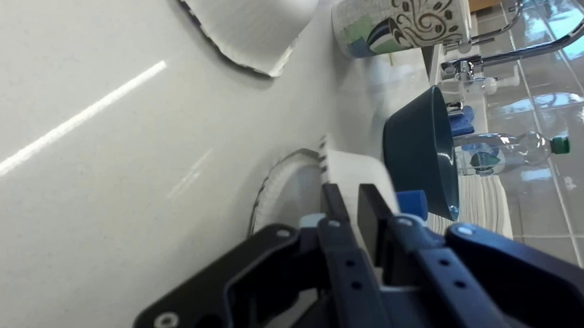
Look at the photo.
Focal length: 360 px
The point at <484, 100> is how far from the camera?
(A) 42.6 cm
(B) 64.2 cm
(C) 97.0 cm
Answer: C
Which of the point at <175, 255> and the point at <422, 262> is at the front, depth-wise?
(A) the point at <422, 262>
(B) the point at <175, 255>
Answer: A
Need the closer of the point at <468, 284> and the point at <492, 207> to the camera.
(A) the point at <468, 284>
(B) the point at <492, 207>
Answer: A
